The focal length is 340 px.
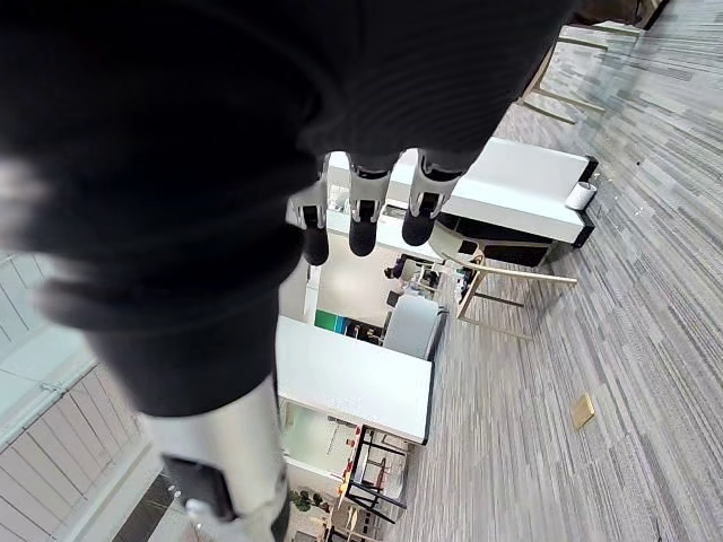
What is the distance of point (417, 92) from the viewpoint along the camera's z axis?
64mm

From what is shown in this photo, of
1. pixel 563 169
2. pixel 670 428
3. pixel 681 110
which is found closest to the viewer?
pixel 670 428

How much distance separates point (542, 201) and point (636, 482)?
1.217 m

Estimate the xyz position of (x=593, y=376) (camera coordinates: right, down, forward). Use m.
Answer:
(0.893, 0.337, 1.239)

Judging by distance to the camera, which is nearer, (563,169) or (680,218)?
(680,218)

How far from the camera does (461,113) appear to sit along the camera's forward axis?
70mm

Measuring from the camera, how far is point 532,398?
1.667m

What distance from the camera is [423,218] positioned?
160mm

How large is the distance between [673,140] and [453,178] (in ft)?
4.891

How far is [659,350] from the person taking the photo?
3.188 feet

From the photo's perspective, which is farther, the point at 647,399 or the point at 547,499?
the point at 547,499

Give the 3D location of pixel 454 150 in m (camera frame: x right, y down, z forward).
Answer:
(0.026, -0.033, 0.083)

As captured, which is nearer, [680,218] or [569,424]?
[680,218]

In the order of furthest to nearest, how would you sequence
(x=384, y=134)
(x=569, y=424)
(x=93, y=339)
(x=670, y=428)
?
(x=569, y=424), (x=670, y=428), (x=384, y=134), (x=93, y=339)

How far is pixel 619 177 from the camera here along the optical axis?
1366 millimetres

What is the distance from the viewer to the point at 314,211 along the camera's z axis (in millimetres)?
148

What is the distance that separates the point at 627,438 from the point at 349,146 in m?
1.345

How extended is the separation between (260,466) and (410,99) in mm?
83

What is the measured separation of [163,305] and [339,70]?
4.6 centimetres

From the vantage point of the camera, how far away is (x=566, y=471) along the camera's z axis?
49.56 inches

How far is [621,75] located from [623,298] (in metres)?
1.092

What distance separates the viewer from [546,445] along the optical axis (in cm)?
144.0

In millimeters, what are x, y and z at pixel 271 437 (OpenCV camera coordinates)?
(-18, 34, 77)
